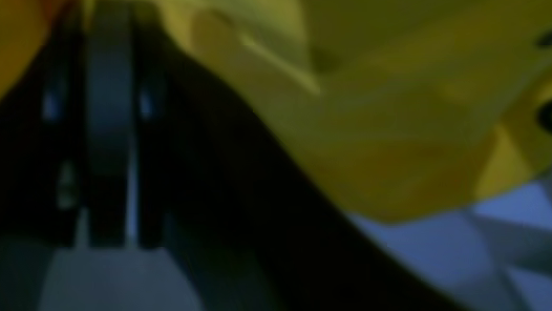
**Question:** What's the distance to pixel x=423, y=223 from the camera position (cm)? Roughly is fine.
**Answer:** approximately 19cm

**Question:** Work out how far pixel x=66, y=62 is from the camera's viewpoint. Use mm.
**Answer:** approximately 88mm

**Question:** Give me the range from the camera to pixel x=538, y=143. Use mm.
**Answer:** approximately 145mm

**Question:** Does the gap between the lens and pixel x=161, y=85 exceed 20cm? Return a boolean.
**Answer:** false

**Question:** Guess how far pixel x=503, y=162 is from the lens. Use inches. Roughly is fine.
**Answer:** approximately 6in

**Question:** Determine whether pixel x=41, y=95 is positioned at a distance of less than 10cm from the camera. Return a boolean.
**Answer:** true

